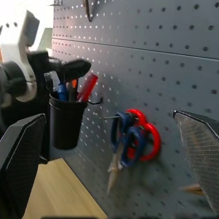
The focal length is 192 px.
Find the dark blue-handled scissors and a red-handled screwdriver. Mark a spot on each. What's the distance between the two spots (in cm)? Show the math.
Dark blue-handled scissors: pixel (127, 157), depth ≈ 36.0 cm
Red-handled screwdriver: pixel (87, 87), depth ≈ 38.6 cm
Gap across the image ≈ 15.3 cm
Depth gap = 38.6 − 36.0 = 2.6 cm
Total distance = √(gap across the image² + depth gap²) = √(15.3² + 2.6²) = 15.5 cm
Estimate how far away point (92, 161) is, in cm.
49.1
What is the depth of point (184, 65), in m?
0.25
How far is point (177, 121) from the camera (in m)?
0.10
